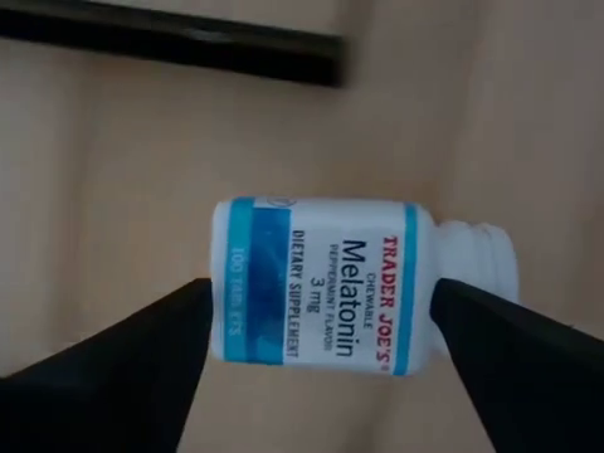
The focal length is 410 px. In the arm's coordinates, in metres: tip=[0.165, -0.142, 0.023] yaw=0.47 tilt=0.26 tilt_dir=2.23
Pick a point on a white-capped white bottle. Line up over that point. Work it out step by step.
White-capped white bottle: at (330, 266)
Spot straight below the gripper: (332, 301)
Offset right in the image ≈ -0.001 m
Offset up in the image ≈ 0.009 m
Image right, in the arm's axes = (cos(yaw), sin(yaw)) = (cos(0.47), sin(0.47)) = (0.892, 0.453)
Image up, in the arm's axes = (-sin(yaw), cos(yaw)) = (-0.453, 0.892)
Move = offset right × image right + offset up × image up = -0.001 × (0.892, 0.453) + 0.009 × (-0.453, 0.892) = (-0.005, 0.008) m
Goal = tip + move = (0.165, -0.142) + (-0.005, 0.008) = (0.160, -0.134) m
Distance to move = √((-0.005)² + 0.008²) = 0.009 m
Lined up to begin with (within 0.02 m)? 0.009 < 0.02, so yes
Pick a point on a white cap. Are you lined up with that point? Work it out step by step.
White cap: at (475, 249)
Spot straight below the gripper: (332, 301)
Offset right in the image ≈ 0.039 m
Offset up in the image ≈ 0.013 m
Image right, in the arm's axes = (cos(yaw), sin(yaw)) = (cos(0.47), sin(0.47)) = (0.892, 0.453)
Image up, in the arm's axes = (-sin(yaw), cos(yaw)) = (-0.453, 0.892)
Move = offset right × image right + offset up × image up = 0.039 × (0.892, 0.453) + 0.013 × (-0.453, 0.892) = (0.029, 0.029) m
Goal = tip + move = (0.165, -0.142) + (0.029, 0.029) = (0.194, -0.113) m
Distance to move = √(0.029² + 0.029²) = 0.041 m
Lined up (within 0.02 m)? 0.041 ≥ 0.02, so no
